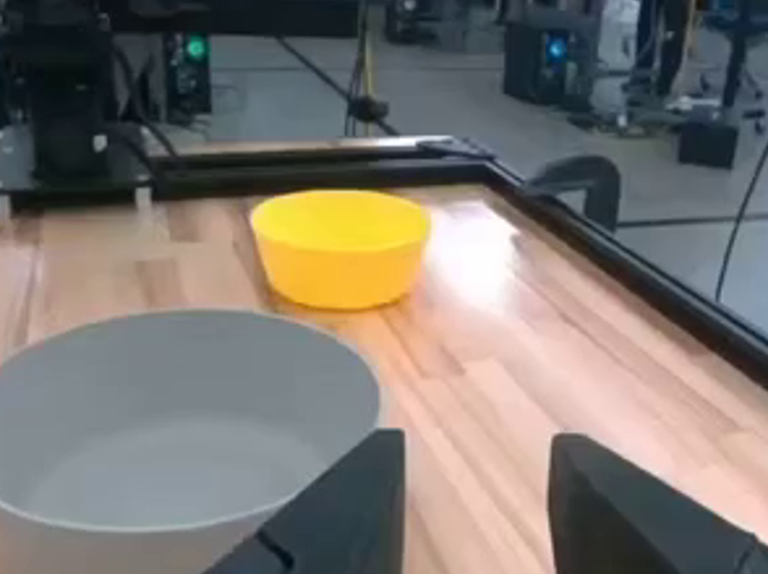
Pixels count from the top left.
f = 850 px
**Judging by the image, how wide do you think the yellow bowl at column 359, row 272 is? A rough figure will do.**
0.10 m

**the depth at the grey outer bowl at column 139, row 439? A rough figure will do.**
0.38 m

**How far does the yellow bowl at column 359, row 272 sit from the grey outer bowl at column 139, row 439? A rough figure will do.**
0.19 m

